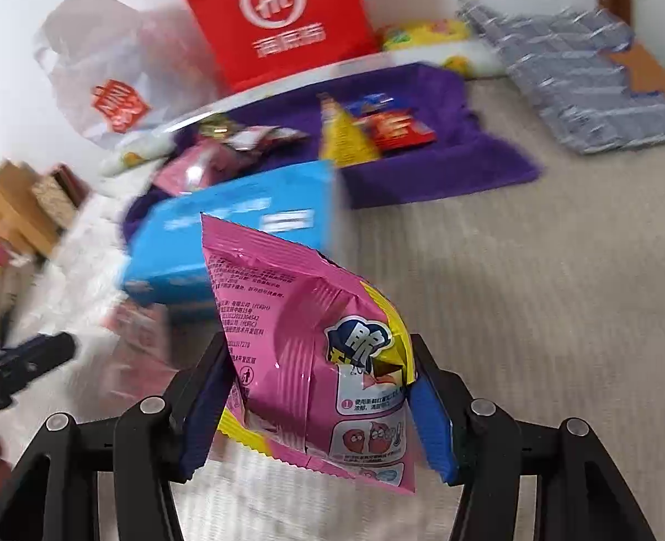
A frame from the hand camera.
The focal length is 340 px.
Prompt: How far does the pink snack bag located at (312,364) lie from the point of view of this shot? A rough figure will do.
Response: 4 inches

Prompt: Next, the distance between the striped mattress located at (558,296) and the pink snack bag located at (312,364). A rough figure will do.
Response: 6 inches

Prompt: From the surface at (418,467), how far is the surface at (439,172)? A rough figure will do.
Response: 8 inches

